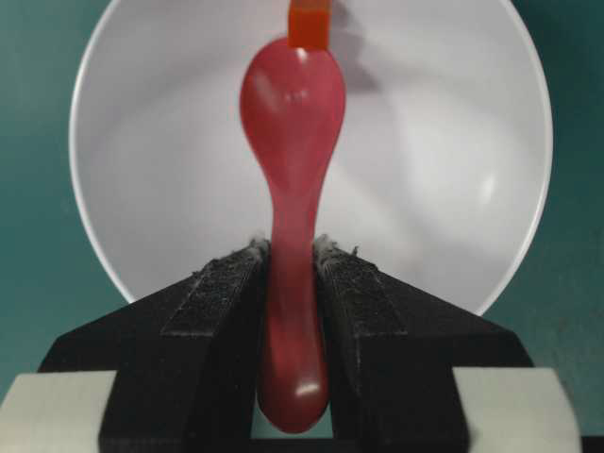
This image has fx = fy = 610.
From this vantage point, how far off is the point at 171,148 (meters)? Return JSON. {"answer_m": 0.235}
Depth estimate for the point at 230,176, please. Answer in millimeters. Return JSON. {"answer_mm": 249}
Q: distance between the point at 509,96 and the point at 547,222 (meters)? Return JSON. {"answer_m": 0.078}
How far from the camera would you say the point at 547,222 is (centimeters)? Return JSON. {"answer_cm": 25.3}
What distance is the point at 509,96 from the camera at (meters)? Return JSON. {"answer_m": 0.195}
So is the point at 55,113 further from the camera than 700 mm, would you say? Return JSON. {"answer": false}
